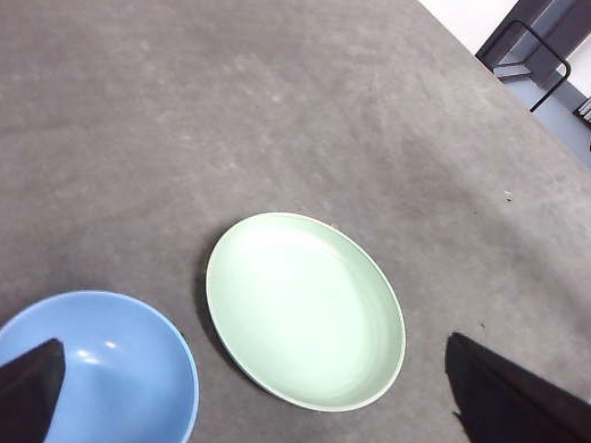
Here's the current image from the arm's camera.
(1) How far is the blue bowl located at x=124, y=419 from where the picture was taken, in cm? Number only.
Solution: 36.5
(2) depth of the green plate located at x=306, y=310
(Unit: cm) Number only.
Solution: 49.1
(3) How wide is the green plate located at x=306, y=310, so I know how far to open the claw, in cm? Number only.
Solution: 19.9
